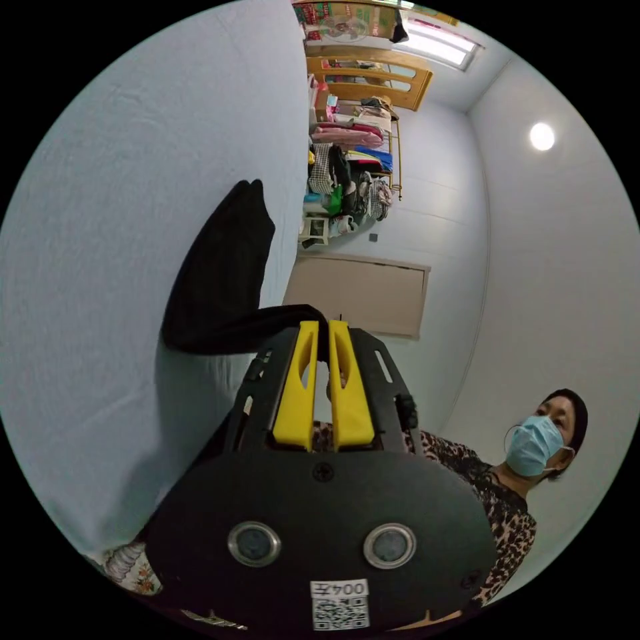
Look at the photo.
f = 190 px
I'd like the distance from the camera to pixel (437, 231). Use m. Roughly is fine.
It's roughly 2.19 meters from the lens.

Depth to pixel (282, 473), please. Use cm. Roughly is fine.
Its depth is about 4 centimeters.

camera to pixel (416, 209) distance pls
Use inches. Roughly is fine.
I'd say 84 inches.

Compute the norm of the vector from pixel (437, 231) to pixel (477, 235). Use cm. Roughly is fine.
Close to 74 centimeters.

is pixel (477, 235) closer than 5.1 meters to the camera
yes

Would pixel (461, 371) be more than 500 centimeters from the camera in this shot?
no

